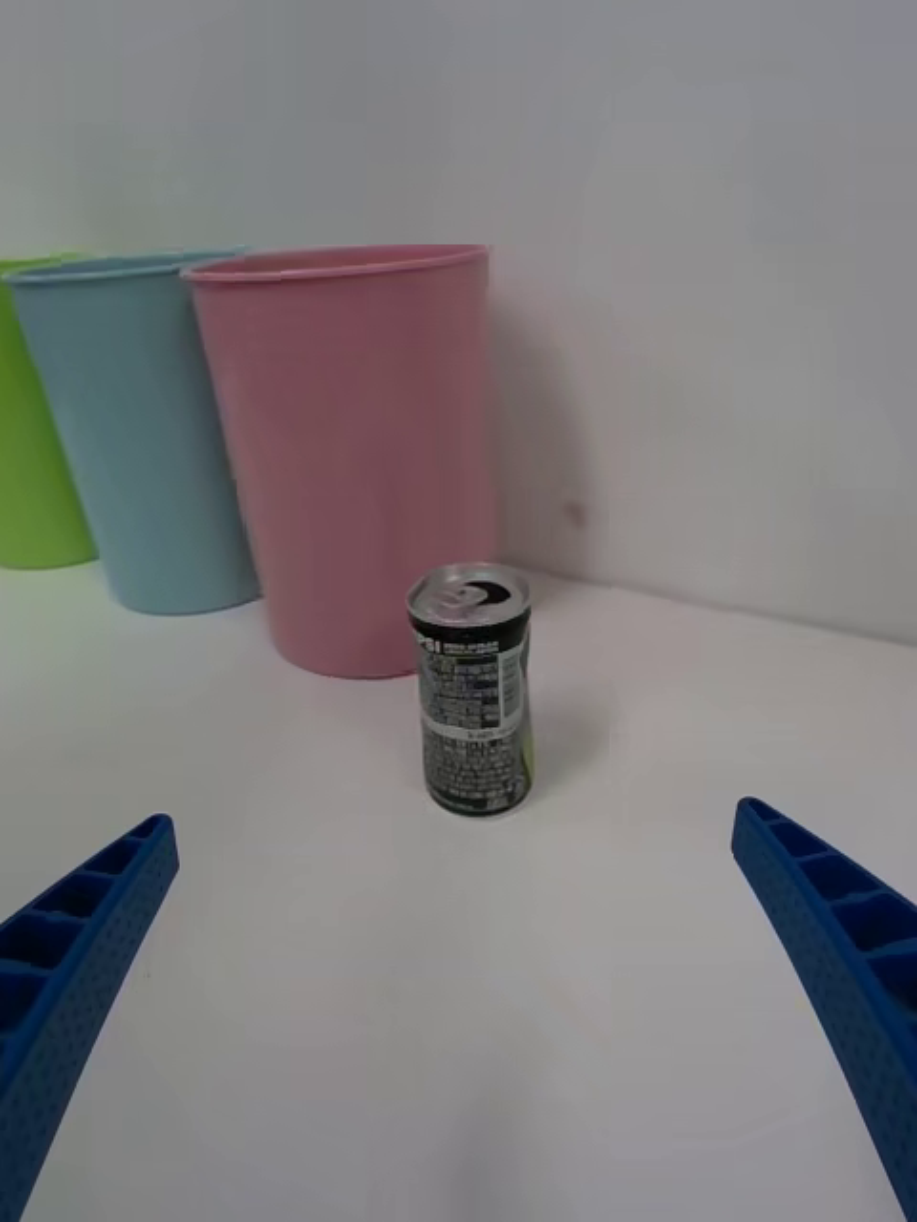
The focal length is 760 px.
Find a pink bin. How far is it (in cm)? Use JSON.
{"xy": [358, 434], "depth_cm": 37.4}
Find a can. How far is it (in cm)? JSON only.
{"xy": [472, 638], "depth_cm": 28.9}
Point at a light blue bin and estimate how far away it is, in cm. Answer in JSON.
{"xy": [125, 375], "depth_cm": 44.4}
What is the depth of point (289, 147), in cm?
49.9
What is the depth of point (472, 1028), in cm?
25.2
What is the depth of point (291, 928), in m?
0.29
